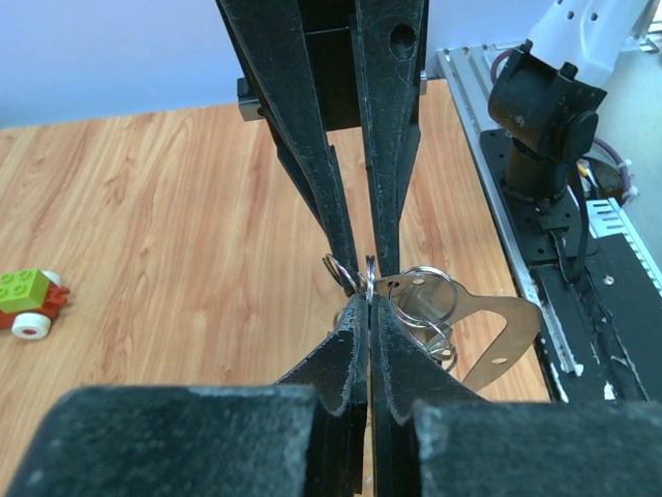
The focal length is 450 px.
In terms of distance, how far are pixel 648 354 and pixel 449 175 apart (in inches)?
10.49

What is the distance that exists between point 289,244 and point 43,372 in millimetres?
247

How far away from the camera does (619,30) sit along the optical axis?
1.049 ft

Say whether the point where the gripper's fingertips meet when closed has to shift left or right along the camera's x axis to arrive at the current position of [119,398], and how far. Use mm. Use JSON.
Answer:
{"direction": "left", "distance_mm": 30}

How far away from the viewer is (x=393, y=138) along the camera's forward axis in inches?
5.42

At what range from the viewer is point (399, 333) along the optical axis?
10.7 centimetres

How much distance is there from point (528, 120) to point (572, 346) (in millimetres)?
195

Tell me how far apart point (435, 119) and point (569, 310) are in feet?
0.992

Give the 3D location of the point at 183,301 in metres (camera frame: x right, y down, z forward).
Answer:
(-0.141, 0.052, 0.447)

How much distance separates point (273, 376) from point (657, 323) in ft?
1.083

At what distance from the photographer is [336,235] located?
14.7cm

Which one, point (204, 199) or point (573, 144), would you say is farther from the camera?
point (204, 199)

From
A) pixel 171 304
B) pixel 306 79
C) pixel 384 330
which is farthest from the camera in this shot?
pixel 171 304

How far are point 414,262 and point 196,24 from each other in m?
0.470

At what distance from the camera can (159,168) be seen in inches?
22.95

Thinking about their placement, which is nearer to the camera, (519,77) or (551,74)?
(551,74)

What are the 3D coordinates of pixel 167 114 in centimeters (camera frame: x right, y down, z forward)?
(-23.0, -19.0, 65.8)

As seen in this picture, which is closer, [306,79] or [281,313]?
[306,79]

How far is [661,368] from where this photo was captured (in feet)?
1.081

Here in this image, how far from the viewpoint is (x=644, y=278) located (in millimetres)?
381

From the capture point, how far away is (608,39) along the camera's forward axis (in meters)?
0.323

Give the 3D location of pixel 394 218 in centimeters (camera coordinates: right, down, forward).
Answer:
(2.1, -1.0, 14.5)

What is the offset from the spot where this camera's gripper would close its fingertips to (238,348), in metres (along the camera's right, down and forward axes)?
(-0.095, 0.070, 0.257)

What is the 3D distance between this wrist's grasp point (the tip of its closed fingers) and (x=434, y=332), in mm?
29

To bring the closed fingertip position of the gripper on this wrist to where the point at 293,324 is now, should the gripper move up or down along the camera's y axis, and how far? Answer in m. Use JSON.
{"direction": "down", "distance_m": 0.051}

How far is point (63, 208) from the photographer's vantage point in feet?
1.836

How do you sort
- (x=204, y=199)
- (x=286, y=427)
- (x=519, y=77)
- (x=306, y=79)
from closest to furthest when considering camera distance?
(x=286, y=427), (x=306, y=79), (x=519, y=77), (x=204, y=199)
